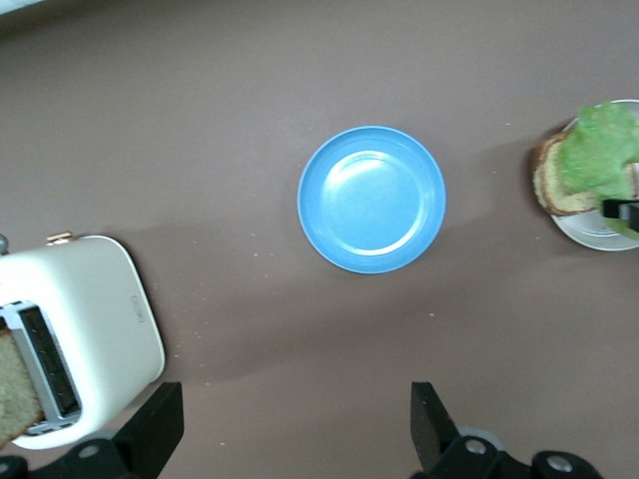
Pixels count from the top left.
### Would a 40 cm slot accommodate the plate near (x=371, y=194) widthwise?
yep

